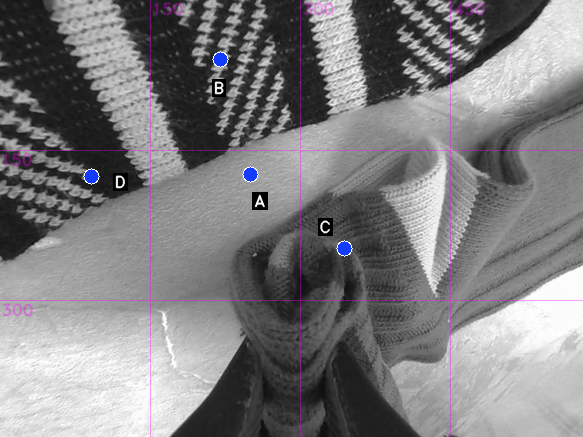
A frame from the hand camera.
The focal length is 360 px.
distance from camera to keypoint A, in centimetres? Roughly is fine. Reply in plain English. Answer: 10 cm or so.
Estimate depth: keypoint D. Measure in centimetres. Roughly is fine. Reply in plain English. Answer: Close to 7 cm.
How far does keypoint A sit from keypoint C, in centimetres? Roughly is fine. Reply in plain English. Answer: 3 cm
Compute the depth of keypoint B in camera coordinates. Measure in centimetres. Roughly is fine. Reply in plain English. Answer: It's 7 cm away.
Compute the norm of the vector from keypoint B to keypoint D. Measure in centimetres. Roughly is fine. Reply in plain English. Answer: The distance is about 4 cm.
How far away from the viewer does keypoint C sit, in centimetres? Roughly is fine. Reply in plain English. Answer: That's 9 cm.
